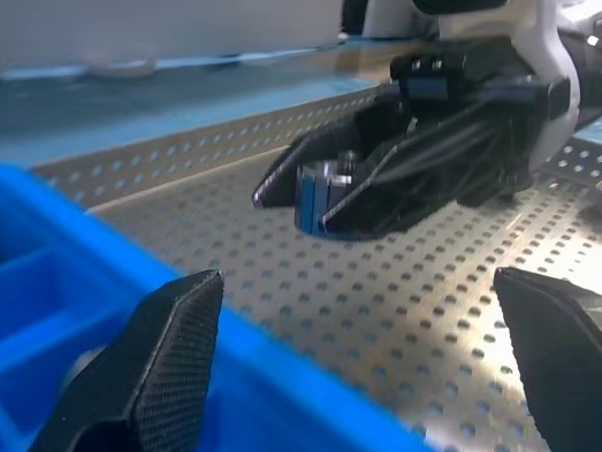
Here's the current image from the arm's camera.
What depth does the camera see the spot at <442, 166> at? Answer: about 139mm
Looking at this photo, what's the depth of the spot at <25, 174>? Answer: about 236mm
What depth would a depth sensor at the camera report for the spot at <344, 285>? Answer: about 259mm
